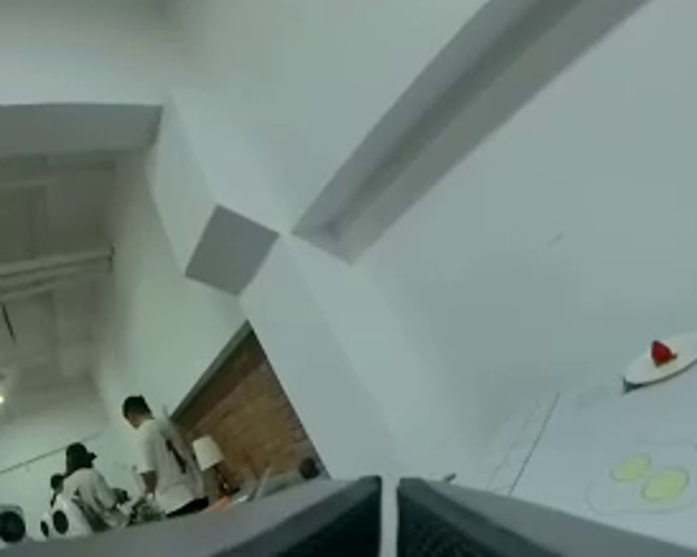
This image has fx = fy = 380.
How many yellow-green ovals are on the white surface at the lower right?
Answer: There are two yellow-green ovals on it.
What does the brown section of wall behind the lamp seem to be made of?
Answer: It seems to be made of brick.
From the camera, how far is point column 316, row 138? Answer in cm. Reply in plain English.
Answer: Point column 316, row 138 appears at a camera distance of 110.4 cm.
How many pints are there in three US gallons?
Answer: There are 24 pints in three US gallons.
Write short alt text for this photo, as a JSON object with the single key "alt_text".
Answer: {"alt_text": "Tilted view of a white-walled room with people gathered at the lower left and a red item on a white dish at the right"}
What distance separates the plate at column 685, row 354 from the camera? Answer in cm. Reply in plain English.
Answer: From where the picture was taken, the plate at column 685, row 354 is about 54.3 cm away.
Point column 573, row 362 and point column 334, row 273: which of them is farther from the lens? Reply in plain English.
Answer: Of point column 573, row 362 and point column 334, row 273, the more remote from the camera is point column 334, row 273.
